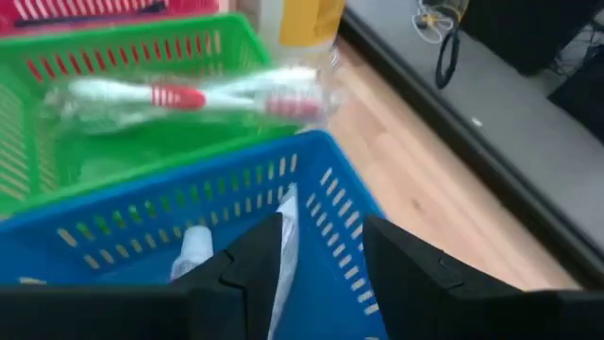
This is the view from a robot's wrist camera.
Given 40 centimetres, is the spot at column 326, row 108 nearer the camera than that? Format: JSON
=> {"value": true}
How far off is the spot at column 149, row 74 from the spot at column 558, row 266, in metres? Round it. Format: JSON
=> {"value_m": 0.32}
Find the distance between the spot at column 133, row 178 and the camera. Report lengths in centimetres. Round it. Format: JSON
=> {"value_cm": 14}
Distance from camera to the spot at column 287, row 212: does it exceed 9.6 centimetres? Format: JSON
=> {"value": true}
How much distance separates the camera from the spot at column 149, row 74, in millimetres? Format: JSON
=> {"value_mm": 216}
